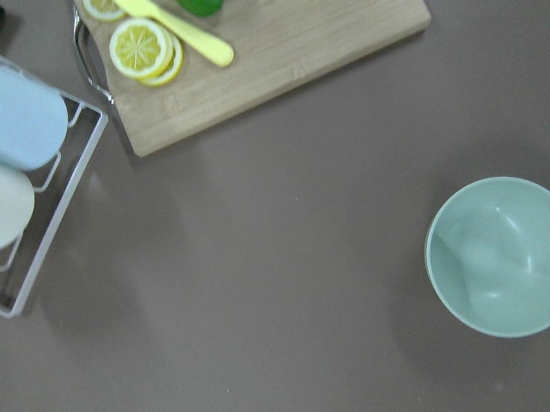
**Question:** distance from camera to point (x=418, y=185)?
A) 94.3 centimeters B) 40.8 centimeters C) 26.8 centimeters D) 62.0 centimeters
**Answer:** B

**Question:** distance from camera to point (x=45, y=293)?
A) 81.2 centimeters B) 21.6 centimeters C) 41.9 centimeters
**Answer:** C

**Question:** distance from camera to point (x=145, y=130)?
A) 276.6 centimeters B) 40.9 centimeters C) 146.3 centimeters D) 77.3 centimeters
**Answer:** B

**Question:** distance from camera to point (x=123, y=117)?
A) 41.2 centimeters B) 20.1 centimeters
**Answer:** A

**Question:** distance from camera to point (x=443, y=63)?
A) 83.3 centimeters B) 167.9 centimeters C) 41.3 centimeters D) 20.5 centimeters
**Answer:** C

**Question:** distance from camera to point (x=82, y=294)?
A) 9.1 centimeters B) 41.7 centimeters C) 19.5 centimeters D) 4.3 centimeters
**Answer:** B

